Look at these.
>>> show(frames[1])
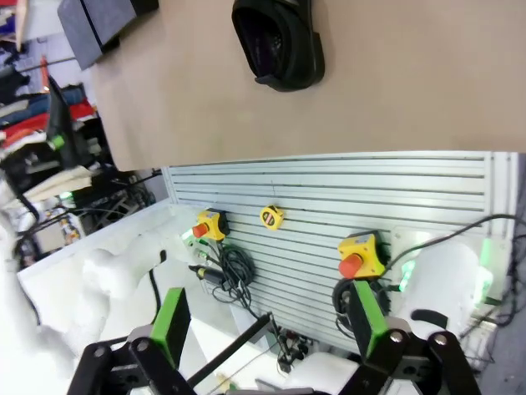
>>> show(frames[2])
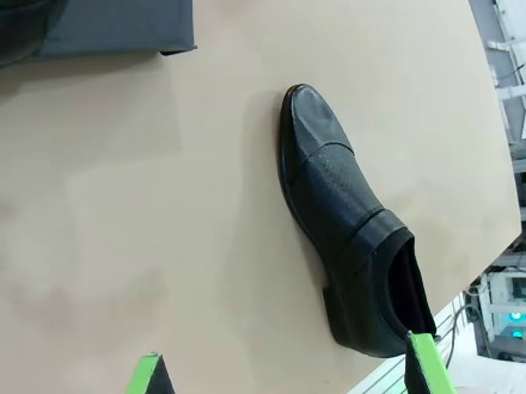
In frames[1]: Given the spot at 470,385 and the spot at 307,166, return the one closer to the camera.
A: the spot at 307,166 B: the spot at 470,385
B
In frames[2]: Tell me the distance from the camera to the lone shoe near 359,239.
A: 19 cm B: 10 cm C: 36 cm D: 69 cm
C
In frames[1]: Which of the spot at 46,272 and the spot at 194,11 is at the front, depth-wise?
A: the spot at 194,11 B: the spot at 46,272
A
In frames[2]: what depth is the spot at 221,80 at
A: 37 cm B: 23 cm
A
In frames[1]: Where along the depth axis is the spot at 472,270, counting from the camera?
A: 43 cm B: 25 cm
A
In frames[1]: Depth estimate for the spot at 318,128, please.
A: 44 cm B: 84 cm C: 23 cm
A
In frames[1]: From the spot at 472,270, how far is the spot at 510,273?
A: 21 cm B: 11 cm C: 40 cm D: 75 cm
B
